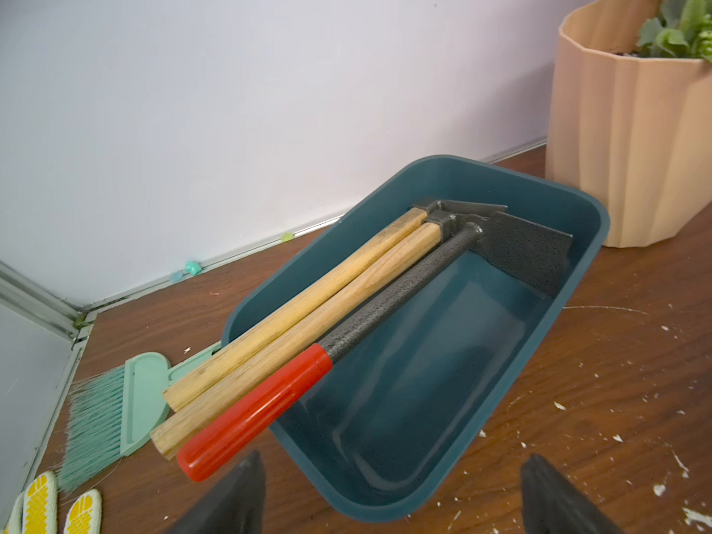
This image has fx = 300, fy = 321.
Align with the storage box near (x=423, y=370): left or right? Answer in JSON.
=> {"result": "right"}
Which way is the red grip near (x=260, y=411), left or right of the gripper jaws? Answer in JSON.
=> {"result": "left"}
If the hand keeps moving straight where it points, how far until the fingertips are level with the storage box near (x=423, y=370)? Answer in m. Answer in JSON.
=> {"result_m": 0.172}
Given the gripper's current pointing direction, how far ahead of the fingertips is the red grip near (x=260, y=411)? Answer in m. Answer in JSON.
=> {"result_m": 0.088}
